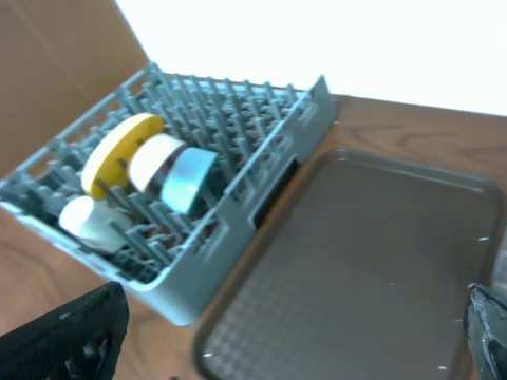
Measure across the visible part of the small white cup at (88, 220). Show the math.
True size: about 10.3 cm
Opposite edges: (65, 207), (125, 241)
Size in the image = sqrt((125 - 65)^2 + (241 - 207)^2) = 69 px
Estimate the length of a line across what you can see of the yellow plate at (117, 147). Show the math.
True size: about 16.0 cm
Opposite edges: (90, 194), (147, 113)
Size in the image = sqrt((147 - 90)^2 + (194 - 113)^2) = 99 px
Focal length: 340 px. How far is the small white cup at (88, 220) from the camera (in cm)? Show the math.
Distance = focal length * true size / size in the image = 340 * 10.3 / 69 = 50.8 cm
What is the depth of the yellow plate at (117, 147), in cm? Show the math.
Distance = focal length * true size / size in the image = 340 * 16.0 / 99 = 54.9 cm
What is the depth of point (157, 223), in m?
0.583
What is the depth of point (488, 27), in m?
0.494
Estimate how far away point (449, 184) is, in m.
0.509
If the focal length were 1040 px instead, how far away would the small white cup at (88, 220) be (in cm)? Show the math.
Distance = focal length * true size / size in the image = 1040 * 10.3 / 69 = 155.2 cm
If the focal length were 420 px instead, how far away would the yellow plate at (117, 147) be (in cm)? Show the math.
Distance = focal length * true size / size in the image = 420 * 16.0 / 99 = 67.9 cm
